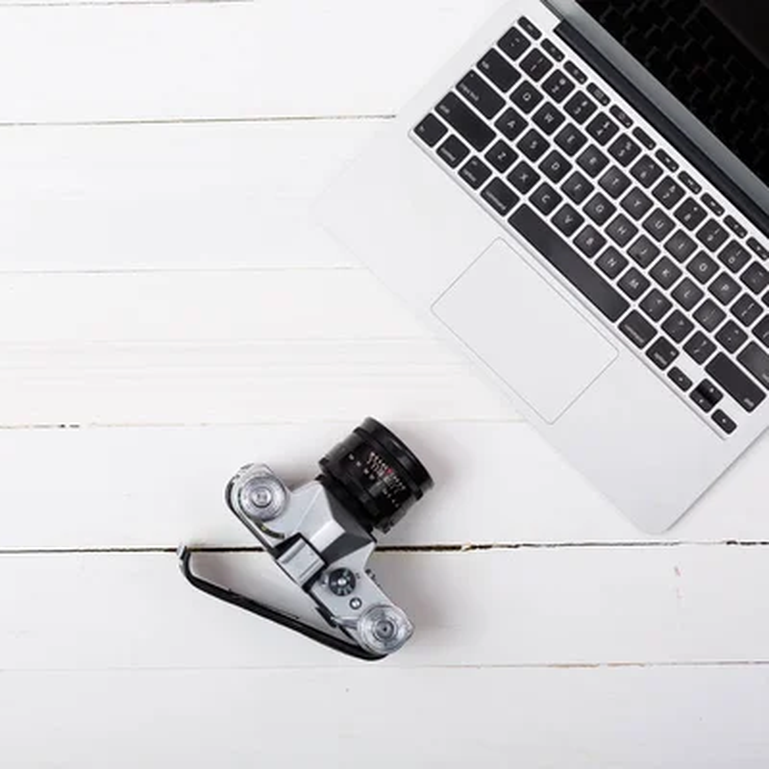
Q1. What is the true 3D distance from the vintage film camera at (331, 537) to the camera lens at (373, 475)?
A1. 1.8 inches

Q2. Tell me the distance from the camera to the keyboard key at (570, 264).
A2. 39.9 inches

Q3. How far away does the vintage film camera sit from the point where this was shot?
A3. 39.3 inches

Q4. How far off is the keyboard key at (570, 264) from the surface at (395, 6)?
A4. 7.8 inches

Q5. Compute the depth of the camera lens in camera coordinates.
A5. 39.3 inches

